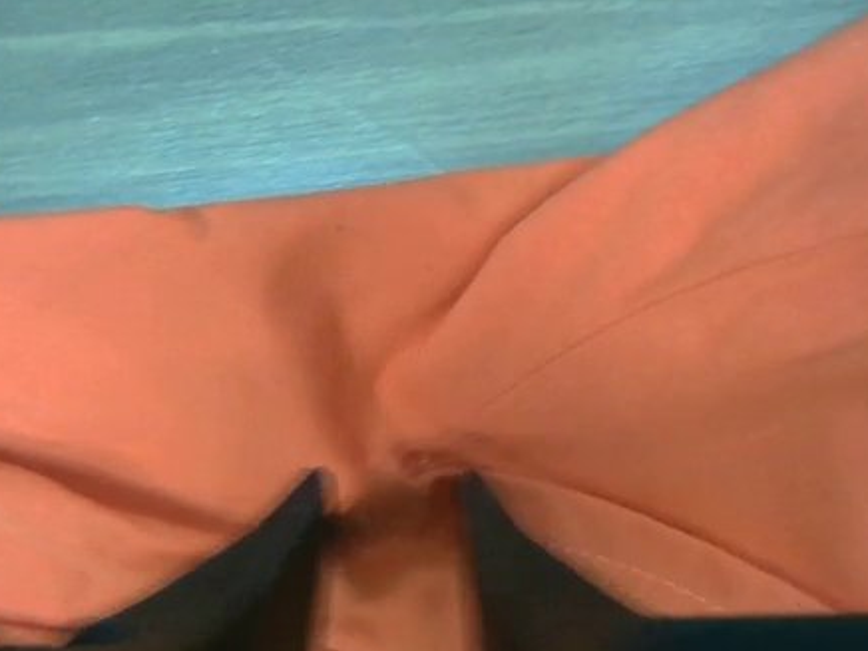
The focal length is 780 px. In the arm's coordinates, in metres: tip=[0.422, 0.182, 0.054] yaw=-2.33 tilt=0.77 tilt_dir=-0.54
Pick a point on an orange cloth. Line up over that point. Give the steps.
Orange cloth: pixel (739, 351)
Where the gripper would land: (418, 459)
Error right in the image ≈ 0.064 m
Error up in the image ≈ 0.025 m
Image right, in the arm's axes = (cos(yaw), sin(yaw)) = (cos(-2.33), sin(-2.33)) = (-0.688, -0.725)
Image up, in the arm's axes = (-sin(yaw), cos(yaw)) = (0.725, -0.688)
Move = error right · image right + error up · image up = 0.064 · (-0.688, -0.725) + 0.025 · (0.725, -0.688) = (-0.026, -0.064) m
Target = tip + move = (0.422, 0.182) + (-0.026, -0.064) = (0.396, 0.118) m
Distance to move = √((-0.026)² + (-0.064)²) = 0.069 m
Lined up already (within 0.02 m)? 0.069 ≥ 0.02, so no
